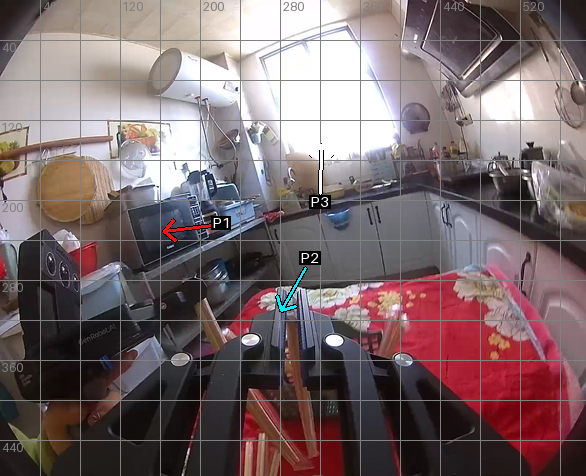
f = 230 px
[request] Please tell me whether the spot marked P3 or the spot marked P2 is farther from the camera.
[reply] the spot marked P3
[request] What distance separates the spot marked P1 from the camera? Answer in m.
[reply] 0.97m
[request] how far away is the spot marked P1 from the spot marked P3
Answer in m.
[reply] 1.75m
